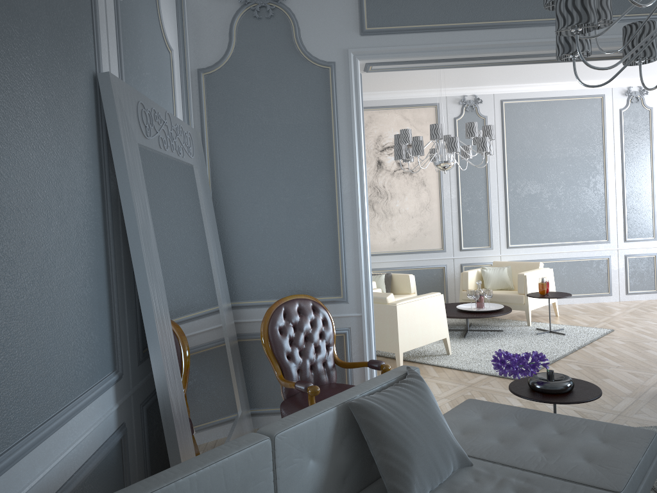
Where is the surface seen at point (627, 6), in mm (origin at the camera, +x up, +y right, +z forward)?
(1374, 1781, 3392)

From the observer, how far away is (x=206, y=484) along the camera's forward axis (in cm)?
139

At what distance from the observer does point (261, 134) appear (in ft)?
11.2

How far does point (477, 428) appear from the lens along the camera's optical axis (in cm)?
234

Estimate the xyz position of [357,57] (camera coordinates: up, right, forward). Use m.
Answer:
(1.07, 0.17, 3.40)

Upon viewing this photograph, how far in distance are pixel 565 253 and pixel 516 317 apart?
1.25 m

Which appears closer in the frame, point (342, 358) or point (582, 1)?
point (582, 1)

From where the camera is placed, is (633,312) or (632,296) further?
(632,296)

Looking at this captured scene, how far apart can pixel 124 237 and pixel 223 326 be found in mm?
1129

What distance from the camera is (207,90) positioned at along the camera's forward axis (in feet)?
11.1

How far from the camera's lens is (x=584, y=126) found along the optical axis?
7050mm

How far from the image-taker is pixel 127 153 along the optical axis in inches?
76.9

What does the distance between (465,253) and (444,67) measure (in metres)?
3.82

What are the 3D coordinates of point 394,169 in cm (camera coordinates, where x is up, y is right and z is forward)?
(83, 81, 705)

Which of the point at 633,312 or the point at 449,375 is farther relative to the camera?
the point at 633,312

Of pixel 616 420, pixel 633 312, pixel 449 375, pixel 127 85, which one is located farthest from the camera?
pixel 633 312

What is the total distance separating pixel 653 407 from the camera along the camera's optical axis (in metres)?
3.47

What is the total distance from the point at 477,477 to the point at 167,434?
106cm

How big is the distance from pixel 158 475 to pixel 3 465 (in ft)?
1.09

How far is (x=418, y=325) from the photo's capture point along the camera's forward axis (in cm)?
463

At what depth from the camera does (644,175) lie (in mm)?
7079

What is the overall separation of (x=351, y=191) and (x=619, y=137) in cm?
512

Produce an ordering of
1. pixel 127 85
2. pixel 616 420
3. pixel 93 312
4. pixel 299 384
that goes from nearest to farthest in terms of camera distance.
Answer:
pixel 93 312
pixel 127 85
pixel 299 384
pixel 616 420
